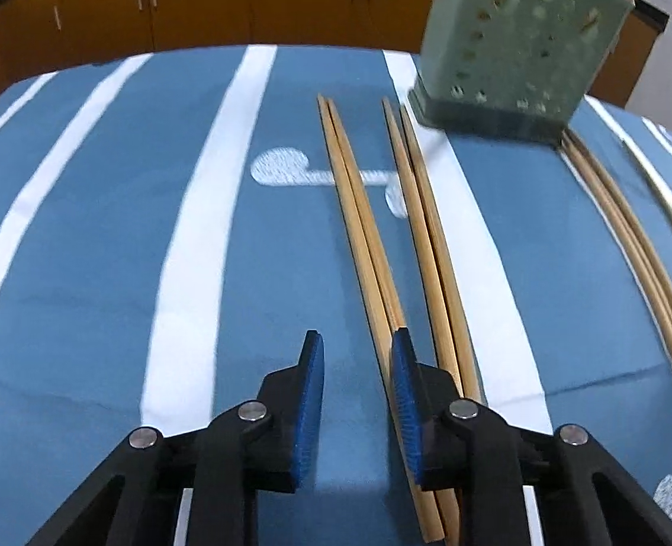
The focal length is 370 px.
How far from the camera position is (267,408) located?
81 millimetres

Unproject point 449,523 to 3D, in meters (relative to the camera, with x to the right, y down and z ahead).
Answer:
(0.037, 0.086, 0.098)

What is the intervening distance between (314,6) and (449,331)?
1293 mm

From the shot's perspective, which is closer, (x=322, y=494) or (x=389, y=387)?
(x=322, y=494)

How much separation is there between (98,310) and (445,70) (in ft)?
0.78

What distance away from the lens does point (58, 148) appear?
197mm

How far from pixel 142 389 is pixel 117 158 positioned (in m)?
0.15

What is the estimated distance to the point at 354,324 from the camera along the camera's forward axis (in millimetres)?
145

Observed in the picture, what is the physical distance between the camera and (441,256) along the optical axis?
0.537ft

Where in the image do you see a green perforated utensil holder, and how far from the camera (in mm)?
[520, 42], 176 mm

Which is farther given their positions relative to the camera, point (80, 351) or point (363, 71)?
point (363, 71)

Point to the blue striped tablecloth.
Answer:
(80,249)

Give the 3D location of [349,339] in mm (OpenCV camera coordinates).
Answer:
(5, 26, 141)

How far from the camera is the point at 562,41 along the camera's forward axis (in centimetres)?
16.9

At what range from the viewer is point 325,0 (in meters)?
1.01

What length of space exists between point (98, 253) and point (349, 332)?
0.13 m

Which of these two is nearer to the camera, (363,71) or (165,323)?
(165,323)

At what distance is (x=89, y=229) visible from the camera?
0.16 m

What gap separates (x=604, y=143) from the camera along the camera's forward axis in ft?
0.89
